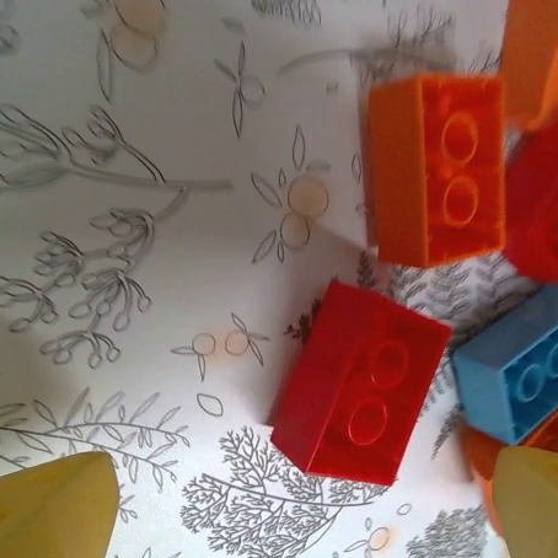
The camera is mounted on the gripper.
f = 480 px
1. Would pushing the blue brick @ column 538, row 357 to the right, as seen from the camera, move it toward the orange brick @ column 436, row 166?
No
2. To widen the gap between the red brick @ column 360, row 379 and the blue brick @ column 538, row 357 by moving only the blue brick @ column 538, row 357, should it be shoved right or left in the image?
Right
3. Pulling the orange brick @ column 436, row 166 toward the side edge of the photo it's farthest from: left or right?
Left
